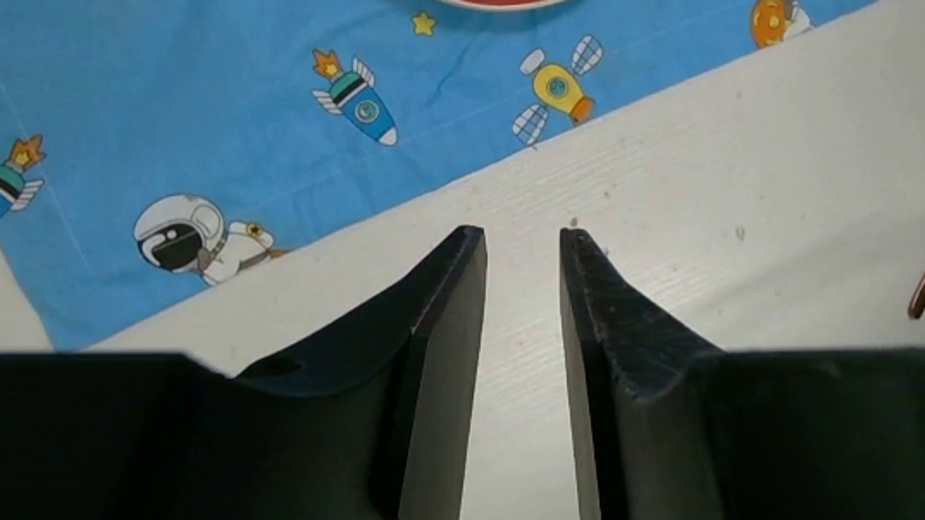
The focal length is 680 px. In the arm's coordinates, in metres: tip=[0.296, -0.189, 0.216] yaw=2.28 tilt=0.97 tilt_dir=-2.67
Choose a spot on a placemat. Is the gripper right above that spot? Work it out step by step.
Placemat: pixel (216, 93)
Going straight down, the gripper lands at: (404, 217)
Gap right in the image ≈ -0.087 m
Gap up in the image ≈ 0.059 m
Image right, in the arm's axes = (cos(yaw), sin(yaw)) = (cos(2.28), sin(2.28)) = (-0.651, 0.759)
Image up, in the arm's axes = (-sin(yaw), cos(yaw)) = (-0.759, -0.651)
Move = gap right × image right + gap up × image up = -0.087 × (-0.651, 0.759) + 0.059 × (-0.759, -0.651) = (0.012, -0.104) m
Target = tip + move = (0.296, -0.189) + (0.012, -0.104) = (0.308, -0.293) m
Distance to move = √(0.012² + (-0.104)²) = 0.105 m
Lined up (within 0.02 m)? 0.105 ≥ 0.02, so no
